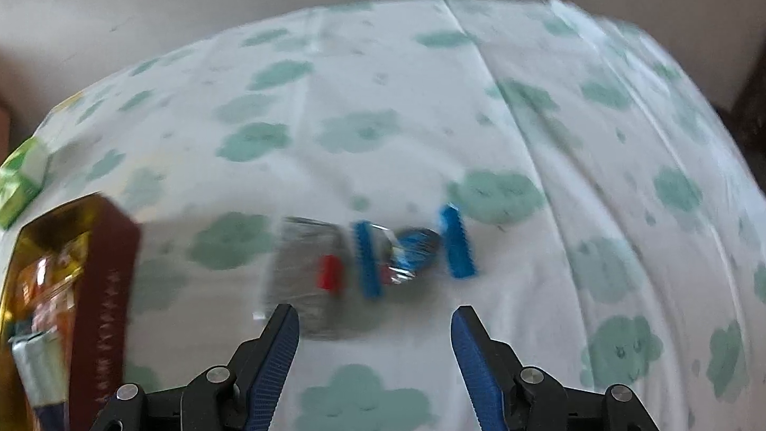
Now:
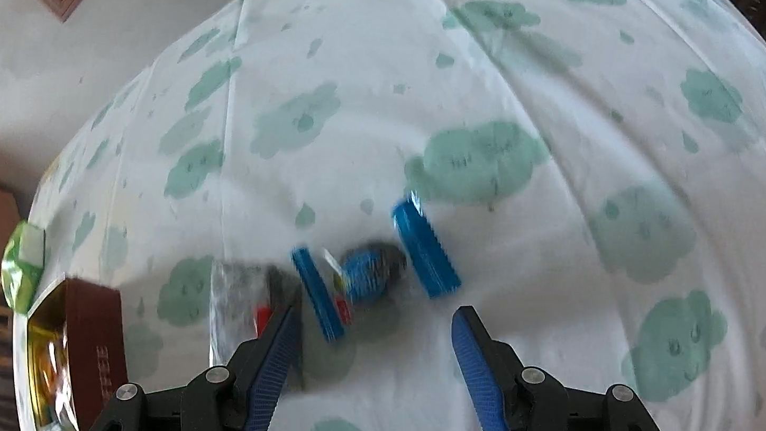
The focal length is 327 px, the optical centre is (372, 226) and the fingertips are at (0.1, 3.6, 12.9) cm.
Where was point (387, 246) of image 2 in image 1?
[431, 232]
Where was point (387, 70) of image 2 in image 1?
[439, 114]
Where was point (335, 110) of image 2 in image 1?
[394, 133]
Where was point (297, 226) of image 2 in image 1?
[353, 208]
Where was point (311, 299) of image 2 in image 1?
[360, 263]
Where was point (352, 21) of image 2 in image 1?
[415, 67]
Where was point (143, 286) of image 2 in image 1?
[174, 228]
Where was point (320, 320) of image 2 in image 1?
[363, 279]
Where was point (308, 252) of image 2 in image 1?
[366, 226]
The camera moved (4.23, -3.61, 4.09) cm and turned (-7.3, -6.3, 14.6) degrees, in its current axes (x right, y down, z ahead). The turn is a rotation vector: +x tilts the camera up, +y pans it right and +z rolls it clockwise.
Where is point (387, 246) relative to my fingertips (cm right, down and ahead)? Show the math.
Same point in image 1: (431, 232)
Lens distortion: small
Without the rotation = (431, 232) rotated by (7.3, 6.3, -14.6) degrees = (464, 170)
Parallax in x = 464 − 387 = 77 px
Pixels from centre = 464 − 372 = 92 px
Depth = (focal length × move right − pixels from centre × move ahead) / parallax = (327 × 4.23 − 92 × 4.09) / 77 = (1383.21 − 376.28) / 77 = 1006.93 / 77 = 13.1 cm
Right of the camera = (x − centre x) × depth / focal length = (387 − 372) × 13.1 / 327 = 0.6 cm
Down from the camera = (y − centre y) × depth / focal length = (246 − 226) × 13.1 / 327 = 0.8 cm
Offset = (right, down, depth) − fingertips = (0.6, 0.8, 13.1) − (0.1, 3.6, 12.9) = (0.5, -2.8, 0.2) cm
If I closed now, would that point be between the fingertips? no
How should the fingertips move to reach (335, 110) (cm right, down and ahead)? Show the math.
Same point in image 1: (394, 133)
Lens distortion: small
Without the rotation = (394, 133) rotated by (7.3, 6.3, -14.6) degrees = (401, 78)
Parallax in x = 401 − 335 = 66 px
Pixels from centre = 401 − 372 = 29 px
Depth = (focal length × move right − pixels from centre × move ahead) / parallax = (327 × 4.23 − 29 × 4.09) / 66 = (1383.21 − 118.61) / 66 = 1264.6 / 66 = 19.2 cm
Right of the camera ≈ -2.3 cm
Down from the camera ≈ -7.1 cm
Offset = (right, down, depth) − fingertips = (-2.3, -7.1, 19.2) − (0.1, 3.6, 12.9) = (-2.4, -10.7, 6.3) cm
If I closed now, would that point be between the fingertips? no
